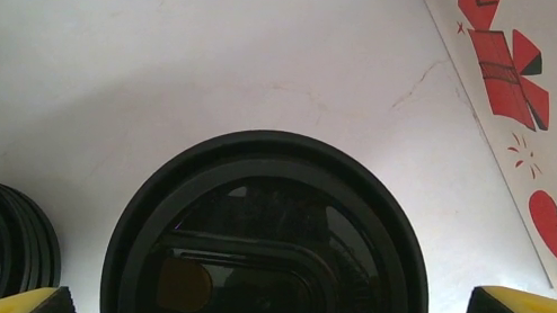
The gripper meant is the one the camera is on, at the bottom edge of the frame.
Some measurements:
Along the approach vector, what's the offset from the TCP to the round black plastic lid at pixel [264, 291]? Reply in plain English.
1.6 cm more.
